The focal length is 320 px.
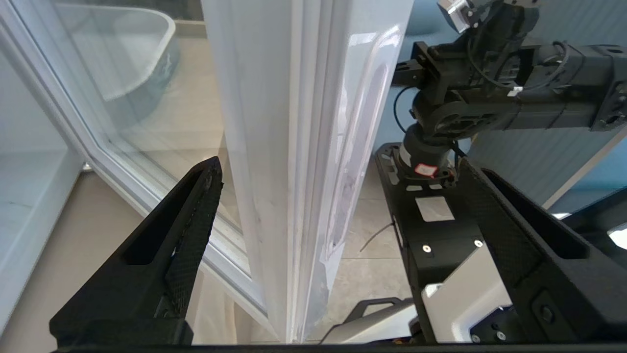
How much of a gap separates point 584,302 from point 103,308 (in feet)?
0.32

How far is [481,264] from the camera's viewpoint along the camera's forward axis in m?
0.33

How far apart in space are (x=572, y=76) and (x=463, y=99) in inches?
6.52

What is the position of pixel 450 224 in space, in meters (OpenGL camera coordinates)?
(0.231, -0.078, -0.539)

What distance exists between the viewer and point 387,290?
1359mm

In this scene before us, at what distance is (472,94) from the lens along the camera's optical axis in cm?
44.7

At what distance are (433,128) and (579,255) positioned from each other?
42.6 centimetres

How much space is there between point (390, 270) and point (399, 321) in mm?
409

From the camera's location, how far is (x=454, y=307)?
381mm

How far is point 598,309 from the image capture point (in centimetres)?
6.2

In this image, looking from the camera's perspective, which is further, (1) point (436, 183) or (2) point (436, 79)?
(1) point (436, 183)

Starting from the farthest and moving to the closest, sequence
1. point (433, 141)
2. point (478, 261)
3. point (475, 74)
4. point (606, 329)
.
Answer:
point (433, 141) → point (475, 74) → point (478, 261) → point (606, 329)

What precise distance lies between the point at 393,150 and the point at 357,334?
65.7 centimetres

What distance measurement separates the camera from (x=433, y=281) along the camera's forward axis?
0.47 m

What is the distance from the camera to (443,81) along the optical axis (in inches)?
16.80

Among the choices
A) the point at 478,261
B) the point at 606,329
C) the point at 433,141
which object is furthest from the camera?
the point at 433,141

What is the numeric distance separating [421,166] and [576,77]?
0.822 feet

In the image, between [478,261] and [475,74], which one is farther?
[475,74]

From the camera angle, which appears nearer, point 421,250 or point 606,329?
point 606,329

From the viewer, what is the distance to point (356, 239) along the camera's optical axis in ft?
4.92

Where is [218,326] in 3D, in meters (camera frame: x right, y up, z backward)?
(-0.217, -0.334, -0.717)

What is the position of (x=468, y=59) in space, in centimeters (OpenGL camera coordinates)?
(19.9, 15.6, -41.3)

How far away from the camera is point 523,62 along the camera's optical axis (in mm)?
423
